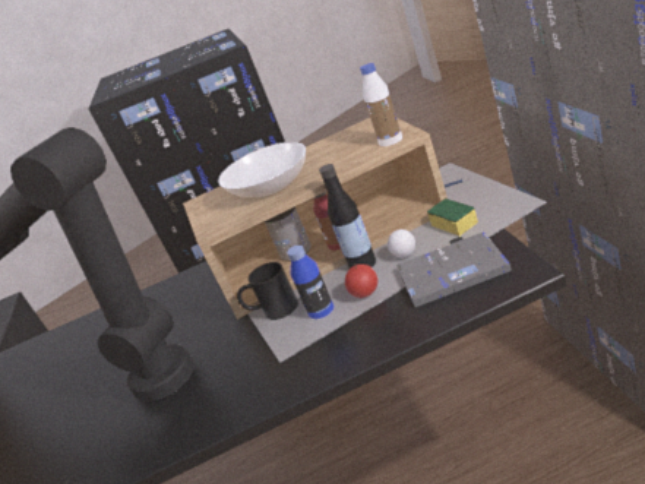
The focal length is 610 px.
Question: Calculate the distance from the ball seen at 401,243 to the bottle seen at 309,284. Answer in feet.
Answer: about 0.7 feet

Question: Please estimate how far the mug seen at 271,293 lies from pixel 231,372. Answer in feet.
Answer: about 0.5 feet

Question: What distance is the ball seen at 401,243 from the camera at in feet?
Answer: about 4.0 feet

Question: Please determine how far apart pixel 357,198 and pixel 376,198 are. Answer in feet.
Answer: about 0.2 feet

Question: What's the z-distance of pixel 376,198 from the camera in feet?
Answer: about 4.8 feet

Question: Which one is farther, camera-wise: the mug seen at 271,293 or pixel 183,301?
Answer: pixel 183,301

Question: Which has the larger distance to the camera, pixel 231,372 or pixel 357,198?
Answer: pixel 357,198

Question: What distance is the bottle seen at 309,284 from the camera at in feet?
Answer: about 3.7 feet

